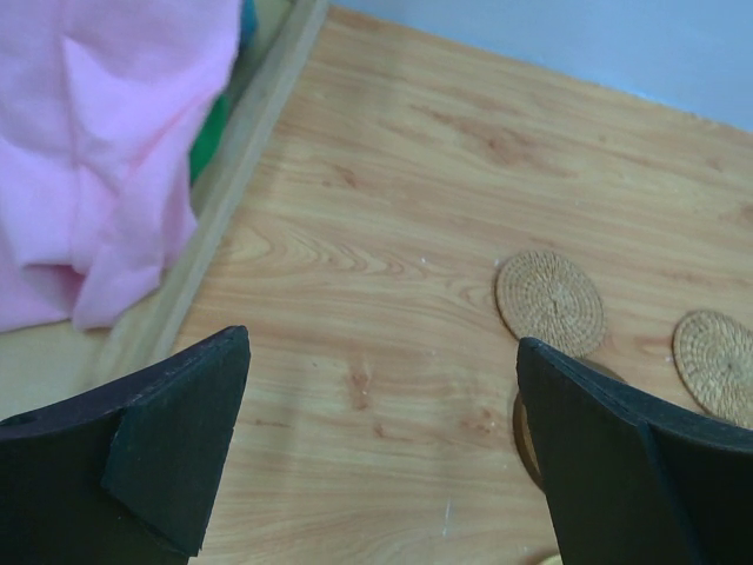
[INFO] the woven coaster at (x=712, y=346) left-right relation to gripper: Right
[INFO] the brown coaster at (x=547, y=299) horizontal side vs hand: Right
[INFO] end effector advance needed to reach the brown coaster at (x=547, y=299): 0.15 m
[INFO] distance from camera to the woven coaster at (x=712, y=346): 0.39 m
